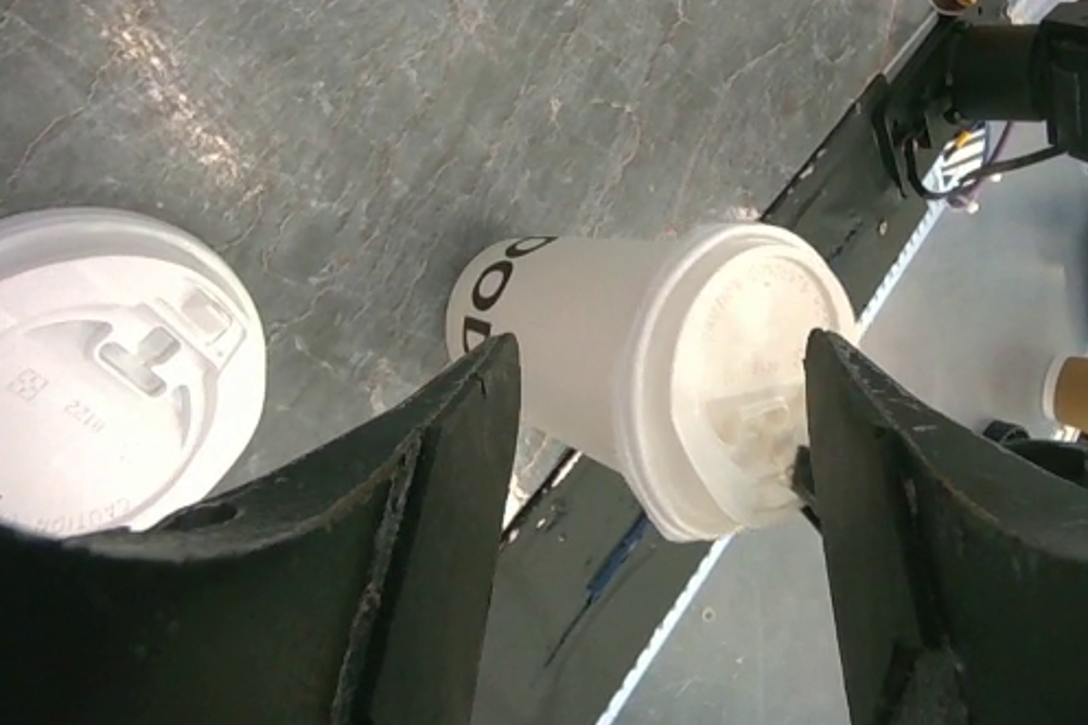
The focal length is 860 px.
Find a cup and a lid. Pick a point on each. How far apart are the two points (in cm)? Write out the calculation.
Cup: pixel (660, 344), depth ≈ 22.0 cm
Lid: pixel (110, 338), depth ≈ 20.9 cm
Difference in the image plane ≈ 13.5 cm
Depth difference = 22.0 - 20.9 = 1.1 cm
Straight-line distance = √(difference in the image plane² + depth difference²) = √(13.5² + 1.1²) = 13.5 cm
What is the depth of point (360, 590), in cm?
7.1
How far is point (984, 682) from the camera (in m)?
0.06
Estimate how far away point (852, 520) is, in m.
0.11
